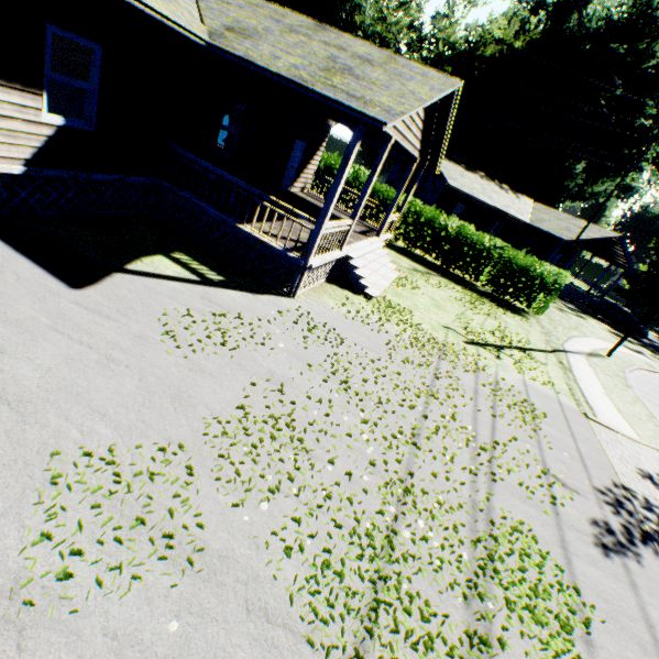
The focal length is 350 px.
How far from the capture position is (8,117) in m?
6.13

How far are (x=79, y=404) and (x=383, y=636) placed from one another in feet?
13.9

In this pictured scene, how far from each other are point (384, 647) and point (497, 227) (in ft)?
129

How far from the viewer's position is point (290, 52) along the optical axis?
8.29 meters

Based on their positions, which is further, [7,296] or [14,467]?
[7,296]

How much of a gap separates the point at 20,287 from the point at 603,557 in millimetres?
10373

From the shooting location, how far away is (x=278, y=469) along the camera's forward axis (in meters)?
4.60

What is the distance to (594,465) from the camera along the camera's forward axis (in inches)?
329

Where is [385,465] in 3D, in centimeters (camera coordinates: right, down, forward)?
(88, 214, 556)

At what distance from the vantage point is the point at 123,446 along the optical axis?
4087mm

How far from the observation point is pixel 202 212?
9.46 meters

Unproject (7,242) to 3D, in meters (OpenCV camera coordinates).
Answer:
(-5.88, -1.58, 6.33)

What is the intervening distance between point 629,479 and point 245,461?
30.4ft

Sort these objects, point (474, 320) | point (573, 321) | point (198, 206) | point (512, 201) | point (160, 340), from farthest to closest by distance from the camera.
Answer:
1. point (512, 201)
2. point (573, 321)
3. point (474, 320)
4. point (198, 206)
5. point (160, 340)

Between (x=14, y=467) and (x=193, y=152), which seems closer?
(x=14, y=467)

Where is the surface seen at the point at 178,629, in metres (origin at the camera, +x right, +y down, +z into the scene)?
(-1.27, 2.52, 2.98)

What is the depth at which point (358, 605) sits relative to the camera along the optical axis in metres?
3.71

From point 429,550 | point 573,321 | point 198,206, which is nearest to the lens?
point 429,550

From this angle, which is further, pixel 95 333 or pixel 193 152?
pixel 193 152

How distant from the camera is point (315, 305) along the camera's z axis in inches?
374

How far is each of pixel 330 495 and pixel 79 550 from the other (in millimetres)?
2691

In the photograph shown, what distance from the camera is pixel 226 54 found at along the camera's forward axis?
7352mm

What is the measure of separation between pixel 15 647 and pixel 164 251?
754 centimetres
